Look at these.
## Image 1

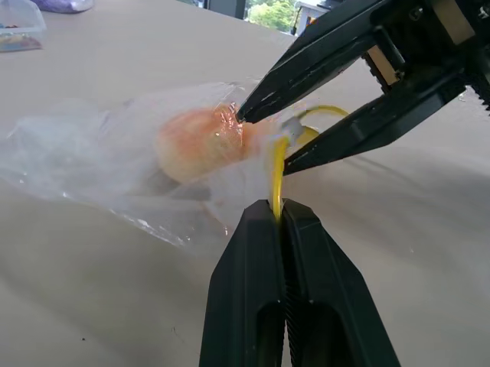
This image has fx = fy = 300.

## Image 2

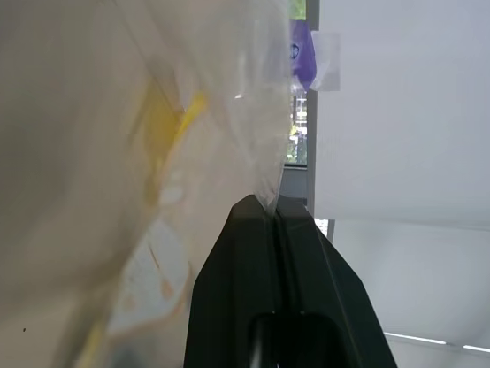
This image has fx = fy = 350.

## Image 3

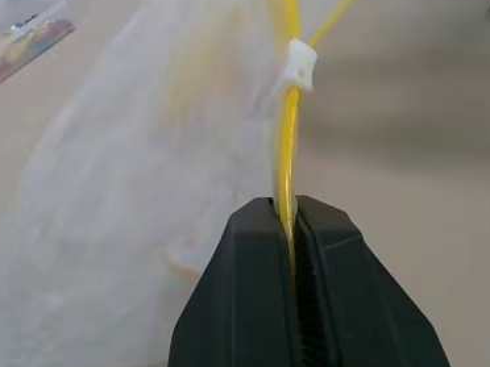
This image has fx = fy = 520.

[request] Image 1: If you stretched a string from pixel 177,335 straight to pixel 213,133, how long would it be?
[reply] 11.0 cm
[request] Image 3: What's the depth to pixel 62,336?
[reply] 16.7 cm
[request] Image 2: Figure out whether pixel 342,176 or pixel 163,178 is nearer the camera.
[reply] pixel 163,178
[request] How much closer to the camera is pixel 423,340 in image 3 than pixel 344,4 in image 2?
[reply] 59.1 cm
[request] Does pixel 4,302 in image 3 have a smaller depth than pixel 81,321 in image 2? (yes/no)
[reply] no
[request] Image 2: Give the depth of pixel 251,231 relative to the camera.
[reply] 7.3 cm
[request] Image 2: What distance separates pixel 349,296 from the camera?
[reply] 6.4 cm
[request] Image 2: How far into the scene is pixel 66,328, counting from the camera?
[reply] 13.6 cm
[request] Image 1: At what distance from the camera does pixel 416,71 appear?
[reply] 12.2 cm
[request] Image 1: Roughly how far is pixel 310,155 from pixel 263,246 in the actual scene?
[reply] 6.0 cm
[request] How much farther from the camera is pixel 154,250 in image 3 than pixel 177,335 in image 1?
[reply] 5.4 cm
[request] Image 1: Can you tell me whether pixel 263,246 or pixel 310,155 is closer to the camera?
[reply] pixel 263,246
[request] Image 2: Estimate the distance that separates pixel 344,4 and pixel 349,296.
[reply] 71.2 cm
